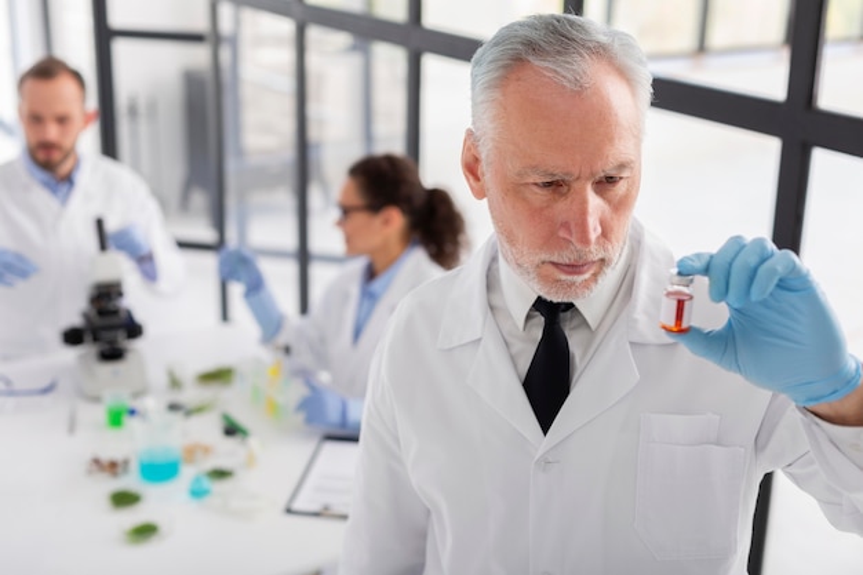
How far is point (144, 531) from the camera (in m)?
2.33
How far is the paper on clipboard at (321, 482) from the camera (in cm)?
257.8
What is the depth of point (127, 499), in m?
2.46
